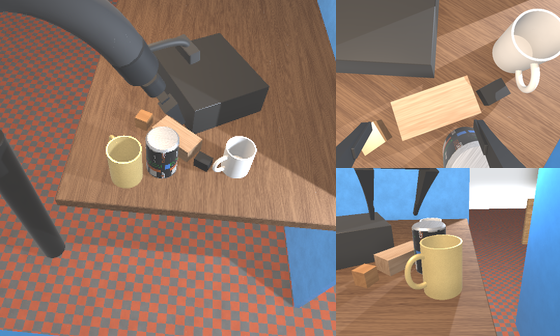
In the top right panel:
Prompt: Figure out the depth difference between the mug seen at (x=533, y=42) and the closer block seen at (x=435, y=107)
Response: around 44 millimeters

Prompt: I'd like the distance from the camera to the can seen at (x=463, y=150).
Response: around 157 millimeters

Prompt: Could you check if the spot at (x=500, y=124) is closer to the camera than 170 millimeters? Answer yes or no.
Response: no

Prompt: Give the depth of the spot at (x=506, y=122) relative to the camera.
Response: around 271 millimeters

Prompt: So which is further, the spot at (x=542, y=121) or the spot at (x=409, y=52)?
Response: the spot at (x=542, y=121)

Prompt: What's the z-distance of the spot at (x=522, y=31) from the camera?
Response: around 272 millimeters

